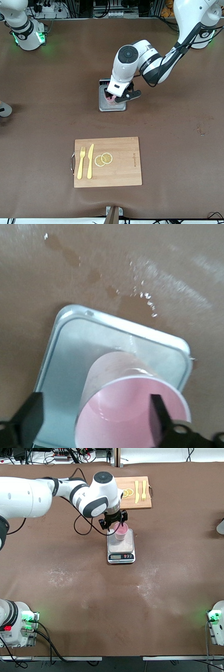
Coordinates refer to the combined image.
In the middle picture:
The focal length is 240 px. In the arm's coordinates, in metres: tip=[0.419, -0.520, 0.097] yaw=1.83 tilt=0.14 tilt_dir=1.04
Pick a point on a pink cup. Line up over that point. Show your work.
Pink cup: pixel (121, 433)
Going straight down, the gripper lands at: (92, 360)
Gap right in the picture ≈ 0.021 m
Gap up in the picture ≈ -0.037 m
Picture right, in the arm's axes = (cos(yaw), sin(yaw)) = (cos(1.83), sin(1.83)) = (-0.256, 0.967)
Picture up, in the arm's axes = (-sin(yaw), cos(yaw)) = (-0.967, -0.256)
Move = gap right × picture right + gap up × picture up = 0.021 × (-0.256, 0.967) + (-0.037) × (-0.967, -0.256) = (0.030, 0.030) m
Target = tip + move = (0.419, -0.520) + (0.030, 0.030) = (0.449, -0.490) m
Length of the move = √(0.030² + 0.030²) = 0.042 m
Lined up already (within 0.02 m)? 0.042 ≥ 0.02, so no
